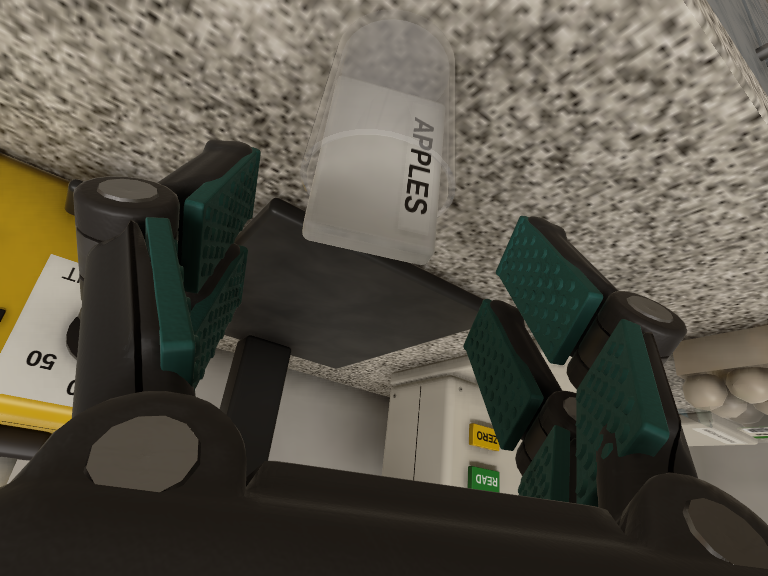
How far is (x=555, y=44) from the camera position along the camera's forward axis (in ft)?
0.628

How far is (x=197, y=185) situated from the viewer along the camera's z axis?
90 mm

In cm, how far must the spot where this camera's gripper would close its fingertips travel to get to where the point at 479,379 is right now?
4.6

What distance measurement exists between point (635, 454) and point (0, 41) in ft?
1.020

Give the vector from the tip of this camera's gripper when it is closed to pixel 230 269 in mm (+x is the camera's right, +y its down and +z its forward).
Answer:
(-40, -3, -6)

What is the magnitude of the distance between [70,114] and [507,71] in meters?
0.246

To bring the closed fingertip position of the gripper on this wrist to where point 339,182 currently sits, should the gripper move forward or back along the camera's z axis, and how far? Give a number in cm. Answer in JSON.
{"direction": "forward", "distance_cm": 4.1}

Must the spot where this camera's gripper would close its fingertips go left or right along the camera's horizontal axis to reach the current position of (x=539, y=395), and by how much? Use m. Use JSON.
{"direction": "right", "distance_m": 0.041}

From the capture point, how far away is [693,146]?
232 mm

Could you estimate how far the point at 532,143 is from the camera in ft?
0.795

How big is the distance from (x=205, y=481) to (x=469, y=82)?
0.711ft

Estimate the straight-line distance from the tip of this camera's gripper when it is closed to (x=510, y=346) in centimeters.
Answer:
4.2

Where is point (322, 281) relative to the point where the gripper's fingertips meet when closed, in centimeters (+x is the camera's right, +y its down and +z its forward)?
(-5.1, -0.3, 26.1)

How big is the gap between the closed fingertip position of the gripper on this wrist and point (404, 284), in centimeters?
24.9

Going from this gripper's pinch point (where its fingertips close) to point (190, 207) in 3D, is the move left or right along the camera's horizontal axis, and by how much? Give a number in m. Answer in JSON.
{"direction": "left", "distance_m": 0.033}

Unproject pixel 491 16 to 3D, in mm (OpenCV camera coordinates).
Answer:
(44, -111, 184)

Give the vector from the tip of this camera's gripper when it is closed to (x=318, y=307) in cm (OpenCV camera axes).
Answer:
(-6.2, 2.2, 31.4)

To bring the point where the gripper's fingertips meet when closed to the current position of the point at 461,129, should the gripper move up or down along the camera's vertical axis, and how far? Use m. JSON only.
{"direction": "up", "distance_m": 0.082}

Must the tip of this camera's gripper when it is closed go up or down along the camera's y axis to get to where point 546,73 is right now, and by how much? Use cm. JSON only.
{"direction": "up", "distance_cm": 9.5}

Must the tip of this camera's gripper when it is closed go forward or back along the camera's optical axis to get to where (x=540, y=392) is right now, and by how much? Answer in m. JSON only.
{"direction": "back", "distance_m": 0.017}
